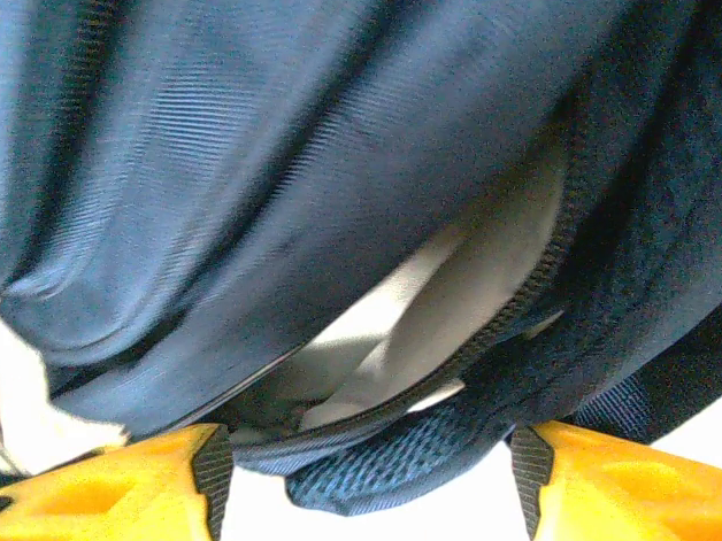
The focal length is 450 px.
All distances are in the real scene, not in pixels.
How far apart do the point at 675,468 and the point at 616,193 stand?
4.4cm

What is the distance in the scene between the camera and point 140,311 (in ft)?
0.335

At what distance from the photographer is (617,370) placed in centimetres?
7.6

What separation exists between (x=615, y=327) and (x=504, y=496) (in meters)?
0.091

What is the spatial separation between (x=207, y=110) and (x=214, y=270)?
0.103 feet

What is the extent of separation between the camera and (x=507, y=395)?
0.087m

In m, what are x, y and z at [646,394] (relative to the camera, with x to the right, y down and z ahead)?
(0.054, 0.024, 0.084)

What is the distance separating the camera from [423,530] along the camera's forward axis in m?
0.162

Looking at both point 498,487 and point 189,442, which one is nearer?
point 189,442

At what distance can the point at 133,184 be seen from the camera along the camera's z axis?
9.4cm

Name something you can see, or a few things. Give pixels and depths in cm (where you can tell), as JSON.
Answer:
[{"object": "navy backpack", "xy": [339, 146]}, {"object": "webbing strap", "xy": [644, 399], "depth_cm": 8.4}]

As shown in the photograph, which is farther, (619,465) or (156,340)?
(156,340)

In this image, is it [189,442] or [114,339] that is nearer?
[189,442]

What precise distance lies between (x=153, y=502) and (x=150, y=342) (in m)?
0.053

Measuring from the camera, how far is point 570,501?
0.226ft

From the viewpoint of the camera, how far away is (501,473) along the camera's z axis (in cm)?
13.9

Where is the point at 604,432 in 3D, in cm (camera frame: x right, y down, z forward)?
(4.7, 3.1, 8.5)

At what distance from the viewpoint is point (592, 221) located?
0.076 meters
